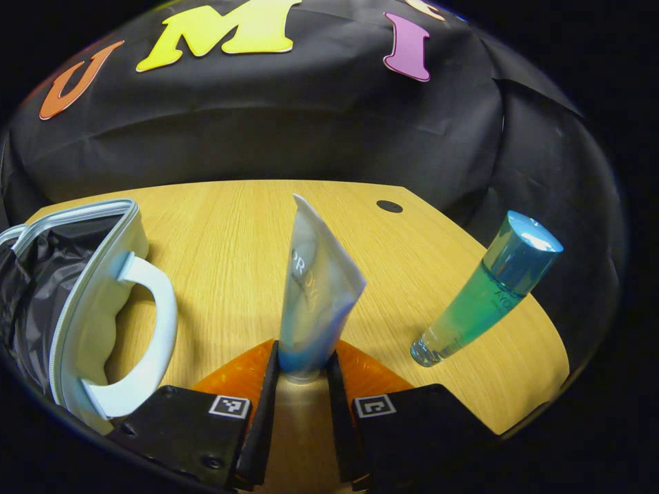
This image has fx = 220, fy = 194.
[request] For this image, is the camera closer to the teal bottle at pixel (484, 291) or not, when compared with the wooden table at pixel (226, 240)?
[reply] yes
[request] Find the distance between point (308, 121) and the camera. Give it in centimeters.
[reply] about 37.9cm
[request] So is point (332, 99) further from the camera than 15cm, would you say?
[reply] yes
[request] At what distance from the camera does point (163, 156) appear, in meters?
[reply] about 0.323m
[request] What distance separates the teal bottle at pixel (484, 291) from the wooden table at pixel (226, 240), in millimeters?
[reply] about 254mm
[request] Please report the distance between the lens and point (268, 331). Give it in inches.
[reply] about 5.9in
